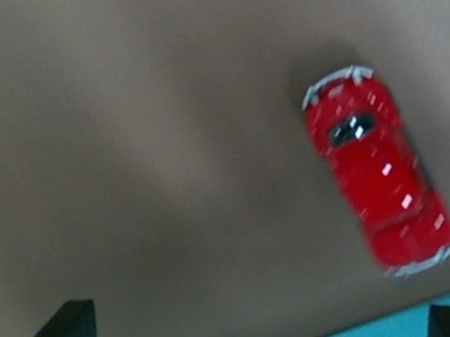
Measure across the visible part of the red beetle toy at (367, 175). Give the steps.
Actual size ~ 4.1 cm
Endpoints: (341, 189), (414, 153)
Apparent size = sqrt((414 - 341)**2 + (189 - 153)**2) = 81 px
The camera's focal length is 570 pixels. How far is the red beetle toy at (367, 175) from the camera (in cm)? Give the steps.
Distance = focal length * actual size / apparent size = 570 * 4.1 / 81 = 28.9 cm
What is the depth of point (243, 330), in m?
0.341
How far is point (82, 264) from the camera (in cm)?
33.8
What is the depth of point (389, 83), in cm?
29.8
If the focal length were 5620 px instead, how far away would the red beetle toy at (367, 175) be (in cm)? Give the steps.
Distance = focal length * actual size / apparent size = 5620 * 4.1 / 81 = 284.5 cm
